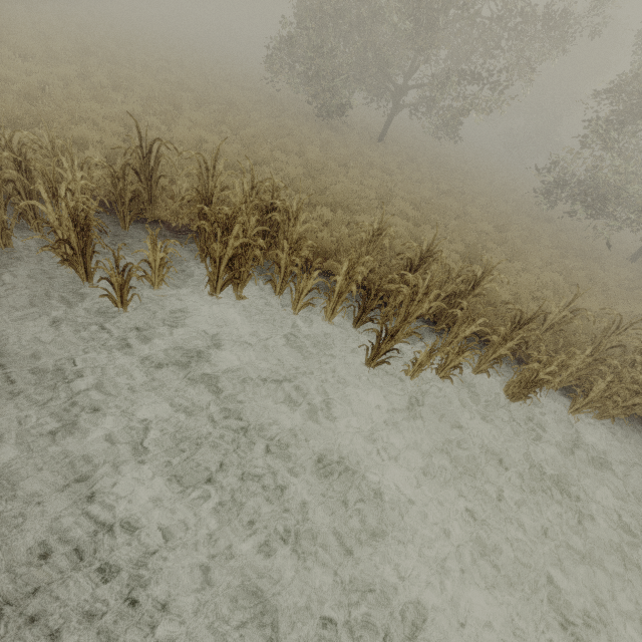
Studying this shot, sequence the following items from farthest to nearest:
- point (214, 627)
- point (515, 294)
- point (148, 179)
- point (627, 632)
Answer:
point (515, 294) > point (148, 179) > point (627, 632) > point (214, 627)

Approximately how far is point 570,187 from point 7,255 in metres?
23.0

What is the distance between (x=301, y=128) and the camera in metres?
17.0

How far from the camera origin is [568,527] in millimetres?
4941

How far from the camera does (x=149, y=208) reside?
698 centimetres

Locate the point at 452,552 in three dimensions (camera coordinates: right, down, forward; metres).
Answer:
(1.72, 3.02, 4.19)

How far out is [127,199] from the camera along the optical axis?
620 centimetres

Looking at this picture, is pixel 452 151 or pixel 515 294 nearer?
pixel 515 294

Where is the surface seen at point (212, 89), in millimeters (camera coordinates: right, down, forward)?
(-5944, -12628, 17531)

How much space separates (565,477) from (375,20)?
919 inches

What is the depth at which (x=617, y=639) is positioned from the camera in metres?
4.04

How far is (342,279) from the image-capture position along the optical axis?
5.78 m

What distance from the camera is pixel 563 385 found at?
6.92 metres

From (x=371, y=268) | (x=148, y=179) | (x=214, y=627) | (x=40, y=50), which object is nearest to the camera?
(x=214, y=627)

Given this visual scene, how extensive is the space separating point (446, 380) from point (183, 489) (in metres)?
4.98

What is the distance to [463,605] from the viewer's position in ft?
12.5

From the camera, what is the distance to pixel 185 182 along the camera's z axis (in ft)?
27.2

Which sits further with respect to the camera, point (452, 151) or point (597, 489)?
point (452, 151)

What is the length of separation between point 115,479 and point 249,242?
3668 millimetres

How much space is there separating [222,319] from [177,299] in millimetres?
885

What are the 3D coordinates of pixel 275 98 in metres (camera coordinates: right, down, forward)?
(-3.00, -14.59, 21.08)

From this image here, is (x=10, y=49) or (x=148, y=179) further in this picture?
(x=10, y=49)

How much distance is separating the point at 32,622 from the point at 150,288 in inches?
174
